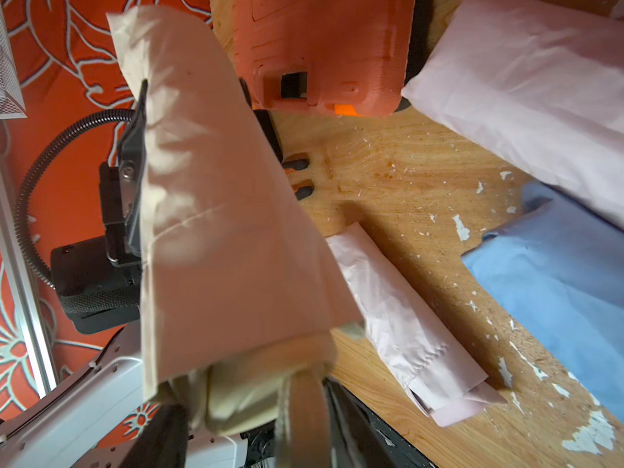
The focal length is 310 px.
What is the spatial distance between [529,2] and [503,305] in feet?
0.503

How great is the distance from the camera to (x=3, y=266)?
455 mm

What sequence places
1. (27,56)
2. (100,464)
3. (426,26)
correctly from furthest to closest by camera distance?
(27,56) → (100,464) → (426,26)

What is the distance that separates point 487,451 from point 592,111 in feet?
0.842

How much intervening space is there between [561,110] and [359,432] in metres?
0.169

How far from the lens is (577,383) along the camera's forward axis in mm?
230

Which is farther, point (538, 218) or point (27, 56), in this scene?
point (27, 56)

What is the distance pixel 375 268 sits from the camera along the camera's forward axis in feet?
1.006

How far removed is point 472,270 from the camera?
0.207m

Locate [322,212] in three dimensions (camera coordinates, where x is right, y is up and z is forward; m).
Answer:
(0.009, 0.027, 0.411)

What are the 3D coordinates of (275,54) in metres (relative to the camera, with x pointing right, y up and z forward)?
(-0.042, 0.183, 0.328)

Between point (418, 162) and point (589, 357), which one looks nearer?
point (589, 357)

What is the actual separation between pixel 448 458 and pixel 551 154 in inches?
10.98

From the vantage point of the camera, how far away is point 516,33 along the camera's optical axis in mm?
176

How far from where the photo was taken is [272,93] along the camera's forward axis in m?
0.358

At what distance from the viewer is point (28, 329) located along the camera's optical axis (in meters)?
0.467

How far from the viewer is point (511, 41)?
177 millimetres
